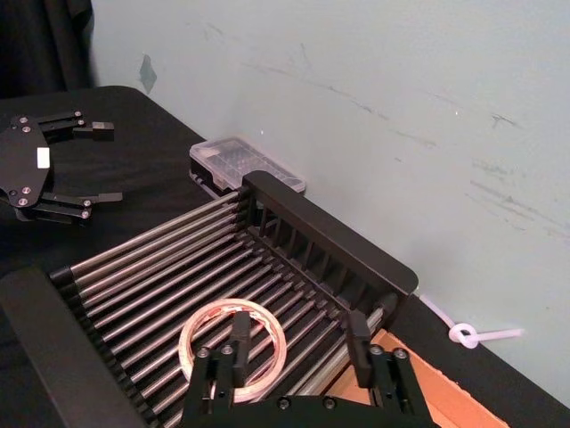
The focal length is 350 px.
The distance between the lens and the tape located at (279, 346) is 0.314 m.
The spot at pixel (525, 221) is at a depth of 0.301 m.
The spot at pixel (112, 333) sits 0.313 m from the camera.
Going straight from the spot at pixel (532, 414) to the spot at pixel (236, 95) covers 0.519 m.
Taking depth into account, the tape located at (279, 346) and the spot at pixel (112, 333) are 0.150 m apart.
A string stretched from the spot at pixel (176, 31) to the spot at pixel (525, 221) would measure 0.576 m.
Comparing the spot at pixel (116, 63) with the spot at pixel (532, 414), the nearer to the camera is the spot at pixel (532, 414).
